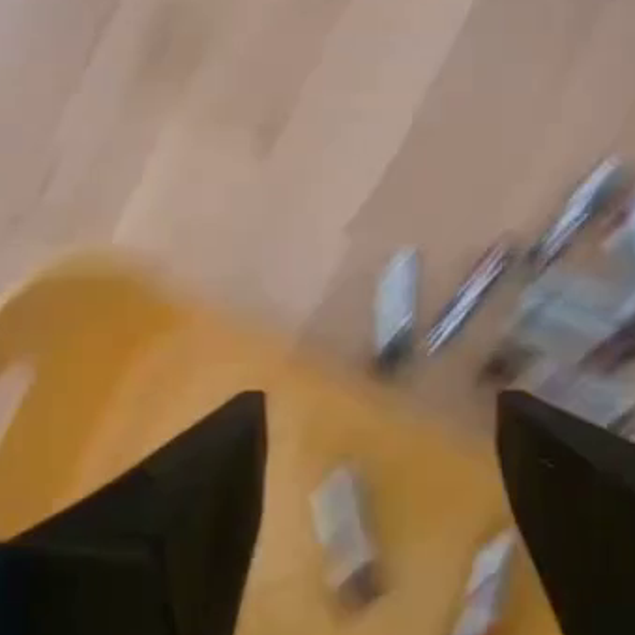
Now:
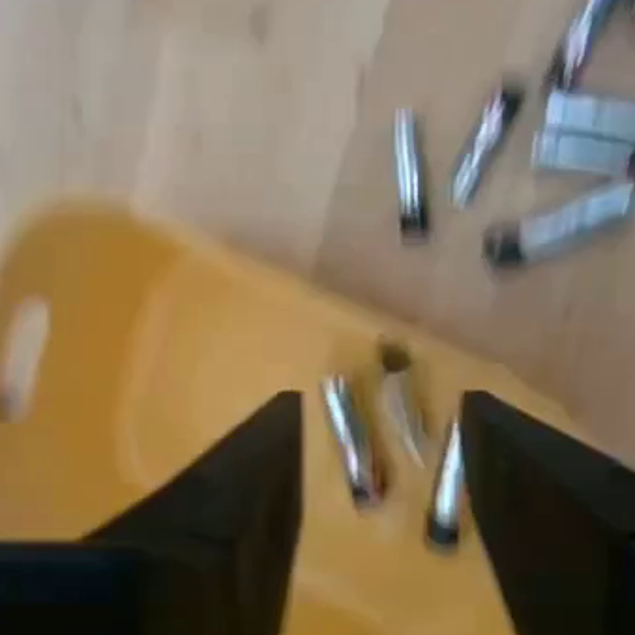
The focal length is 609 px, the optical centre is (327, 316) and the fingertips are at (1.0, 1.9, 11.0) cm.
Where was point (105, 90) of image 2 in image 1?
[90, 157]
